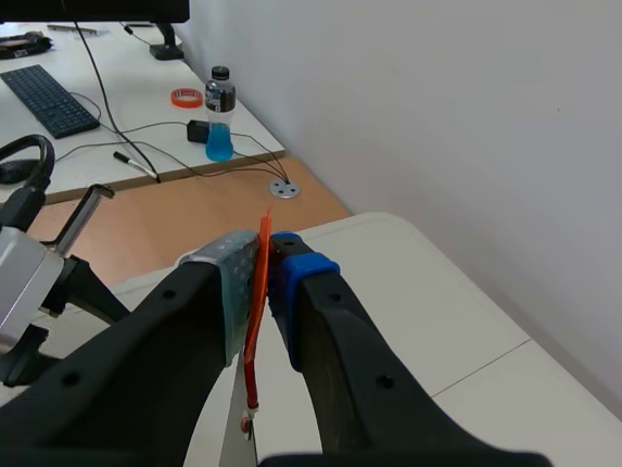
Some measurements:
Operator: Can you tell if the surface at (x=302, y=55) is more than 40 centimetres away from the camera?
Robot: yes
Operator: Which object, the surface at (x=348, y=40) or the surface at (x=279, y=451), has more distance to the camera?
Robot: It would be the surface at (x=348, y=40).
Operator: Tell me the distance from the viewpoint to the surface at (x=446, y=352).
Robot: 47.7 centimetres from the camera.
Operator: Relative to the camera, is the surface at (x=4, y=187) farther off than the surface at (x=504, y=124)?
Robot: yes
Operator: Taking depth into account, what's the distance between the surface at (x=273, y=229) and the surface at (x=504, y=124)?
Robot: My estimate is 48.8 centimetres.
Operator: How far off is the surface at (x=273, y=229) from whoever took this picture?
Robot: Its depth is about 90.7 centimetres.
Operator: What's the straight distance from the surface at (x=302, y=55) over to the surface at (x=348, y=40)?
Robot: Close to 17.9 centimetres.
